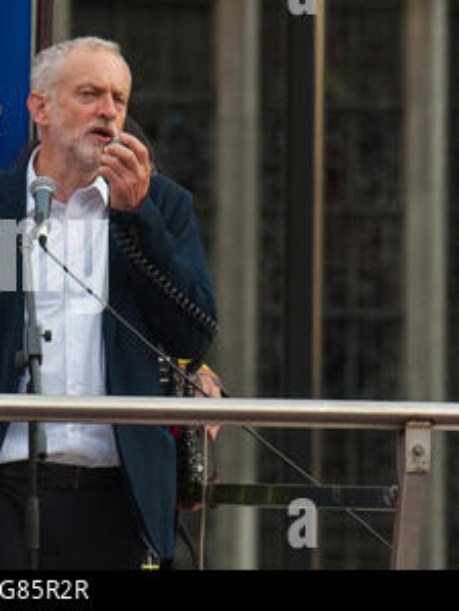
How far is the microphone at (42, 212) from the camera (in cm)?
994.5
